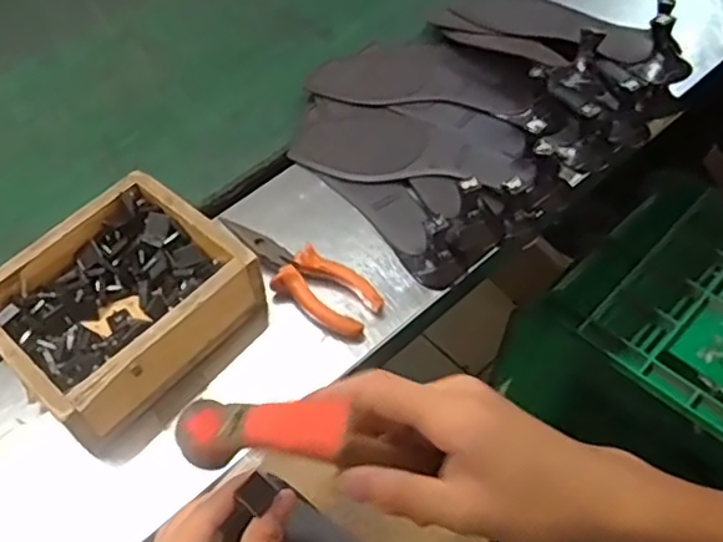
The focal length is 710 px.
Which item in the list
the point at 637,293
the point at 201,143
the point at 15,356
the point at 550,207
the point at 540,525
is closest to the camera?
the point at 540,525

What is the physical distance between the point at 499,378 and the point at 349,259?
50.1 cm

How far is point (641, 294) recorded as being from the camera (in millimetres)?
852

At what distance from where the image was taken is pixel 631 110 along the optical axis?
0.671m

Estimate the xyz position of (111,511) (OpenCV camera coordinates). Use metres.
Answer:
(-0.177, 0.171, 0.489)

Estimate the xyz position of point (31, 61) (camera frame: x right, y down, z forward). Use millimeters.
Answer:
(-368, -234, 768)

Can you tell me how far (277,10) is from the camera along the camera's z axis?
84.4cm

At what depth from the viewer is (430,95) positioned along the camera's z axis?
0.703 meters

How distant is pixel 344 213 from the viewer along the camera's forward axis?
2.075 feet

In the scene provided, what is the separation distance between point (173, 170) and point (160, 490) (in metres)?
0.329

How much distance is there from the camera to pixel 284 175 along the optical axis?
65.6 cm

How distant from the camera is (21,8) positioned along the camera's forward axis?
0.837 m

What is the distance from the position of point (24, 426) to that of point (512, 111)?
0.503 metres

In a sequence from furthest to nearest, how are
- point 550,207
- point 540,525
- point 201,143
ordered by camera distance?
point 201,143
point 550,207
point 540,525

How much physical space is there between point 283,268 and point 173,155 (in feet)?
0.697

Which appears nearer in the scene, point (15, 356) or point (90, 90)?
point (15, 356)

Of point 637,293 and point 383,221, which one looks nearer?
point 383,221

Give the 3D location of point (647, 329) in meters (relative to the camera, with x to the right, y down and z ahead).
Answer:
(0.324, 0.067, 0.829)

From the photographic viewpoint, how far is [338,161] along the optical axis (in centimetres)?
66.2

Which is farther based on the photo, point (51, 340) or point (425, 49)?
point (425, 49)

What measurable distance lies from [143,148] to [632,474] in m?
0.549

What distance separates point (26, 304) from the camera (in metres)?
0.531

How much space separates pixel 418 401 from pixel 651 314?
1.991 ft
